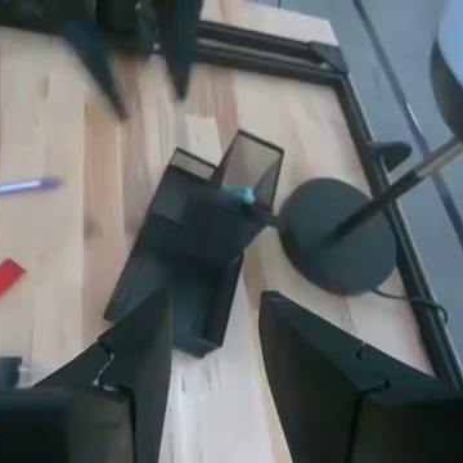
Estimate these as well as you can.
left/right shift for the red block seen at (9, 272) = 17 cm left
the red block seen at (9, 272) ahead of fingertips along the gripper's axis = 25 cm
